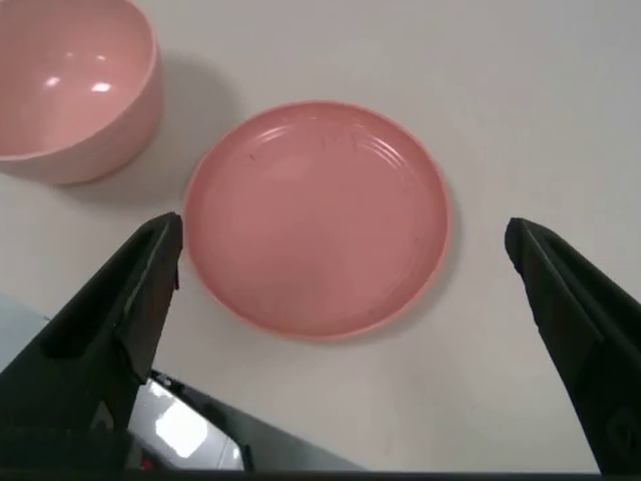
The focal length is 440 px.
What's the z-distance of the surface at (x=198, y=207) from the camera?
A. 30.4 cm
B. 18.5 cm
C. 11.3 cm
A
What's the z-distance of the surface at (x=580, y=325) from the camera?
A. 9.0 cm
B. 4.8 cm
A
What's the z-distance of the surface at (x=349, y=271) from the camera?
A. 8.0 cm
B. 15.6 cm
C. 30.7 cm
C
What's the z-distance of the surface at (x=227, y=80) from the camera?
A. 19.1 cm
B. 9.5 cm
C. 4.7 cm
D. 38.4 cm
D
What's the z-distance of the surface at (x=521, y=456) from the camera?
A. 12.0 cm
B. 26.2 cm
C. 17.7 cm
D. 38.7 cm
B
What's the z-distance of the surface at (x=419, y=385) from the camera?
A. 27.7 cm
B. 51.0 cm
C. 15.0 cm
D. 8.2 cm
A
